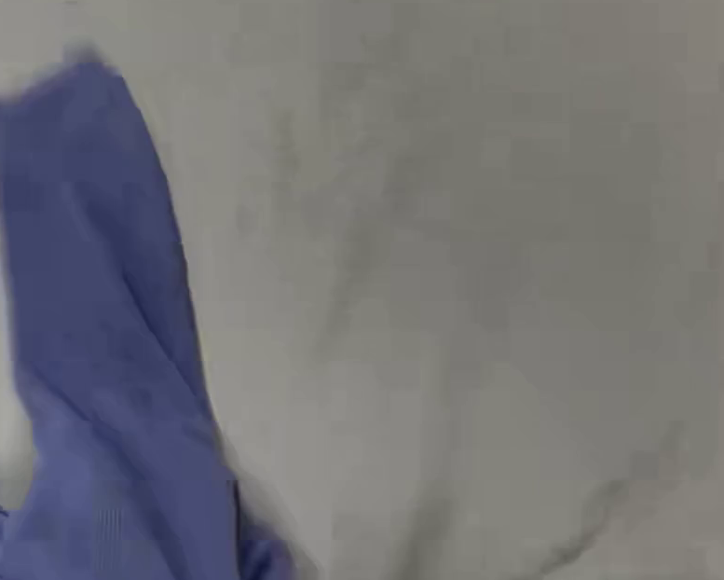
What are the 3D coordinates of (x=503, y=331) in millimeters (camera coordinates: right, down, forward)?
(46, 12, 169)

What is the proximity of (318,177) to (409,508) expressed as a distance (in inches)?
4.99

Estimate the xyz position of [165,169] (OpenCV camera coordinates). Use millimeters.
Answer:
(-81, -55, 217)

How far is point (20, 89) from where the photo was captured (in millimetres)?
280

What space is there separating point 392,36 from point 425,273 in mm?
149

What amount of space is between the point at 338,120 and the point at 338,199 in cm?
4.6

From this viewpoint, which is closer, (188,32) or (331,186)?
(331,186)

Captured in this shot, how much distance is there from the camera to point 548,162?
209mm

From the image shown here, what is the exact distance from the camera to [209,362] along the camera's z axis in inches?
6.41

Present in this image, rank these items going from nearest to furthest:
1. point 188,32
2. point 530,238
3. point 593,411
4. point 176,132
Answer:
point 593,411 < point 530,238 < point 176,132 < point 188,32

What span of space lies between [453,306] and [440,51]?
5.79 inches

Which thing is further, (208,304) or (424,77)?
(424,77)

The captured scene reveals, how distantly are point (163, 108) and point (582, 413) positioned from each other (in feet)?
0.73

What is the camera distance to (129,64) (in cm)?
27.3

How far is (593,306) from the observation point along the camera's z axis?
174mm

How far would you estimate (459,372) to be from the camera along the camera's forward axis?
0.529ft

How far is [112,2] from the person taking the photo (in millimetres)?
333

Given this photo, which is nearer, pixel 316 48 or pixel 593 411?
pixel 593 411

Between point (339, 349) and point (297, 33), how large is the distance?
19.0 centimetres

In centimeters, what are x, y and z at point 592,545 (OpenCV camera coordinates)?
(7.1, 6.7, 13.5)

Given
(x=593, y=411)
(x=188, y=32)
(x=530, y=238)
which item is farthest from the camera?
(x=188, y=32)

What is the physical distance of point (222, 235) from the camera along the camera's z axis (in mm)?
194

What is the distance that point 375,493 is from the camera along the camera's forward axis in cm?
14.3
